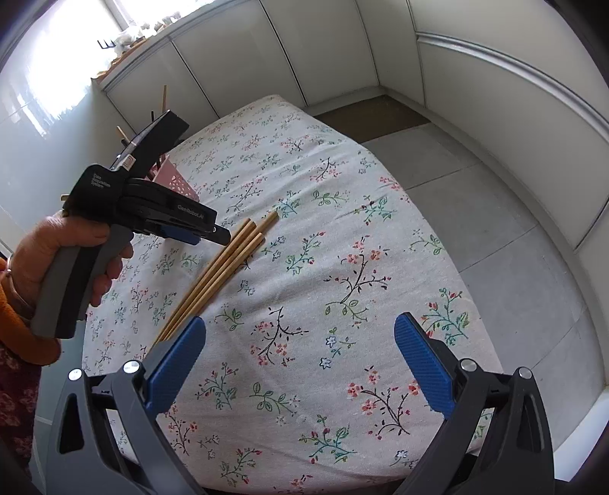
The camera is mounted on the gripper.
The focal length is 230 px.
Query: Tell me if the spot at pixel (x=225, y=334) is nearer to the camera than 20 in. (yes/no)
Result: Yes
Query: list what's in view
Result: A table with a floral cloth, some thin wooden sticks, a pink holder, a hand holding a black gripper-like device, pale cabinets, a grey tiled floor with a brown mat, and two blue-padded gripper jaws.
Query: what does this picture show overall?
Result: A hand holds a black device over thin wooden sticks on a table with a floral cloth, in a room with pale cabinets, seen from above a gripper with blue pads.
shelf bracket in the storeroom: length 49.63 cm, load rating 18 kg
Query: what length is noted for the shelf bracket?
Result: The shelf bracket's noted length is 49.63 cm.
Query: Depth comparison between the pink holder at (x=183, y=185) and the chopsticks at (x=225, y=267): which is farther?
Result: The pink holder
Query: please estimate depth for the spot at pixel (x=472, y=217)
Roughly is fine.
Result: 20 in
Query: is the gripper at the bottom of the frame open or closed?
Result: Open, jaws apart
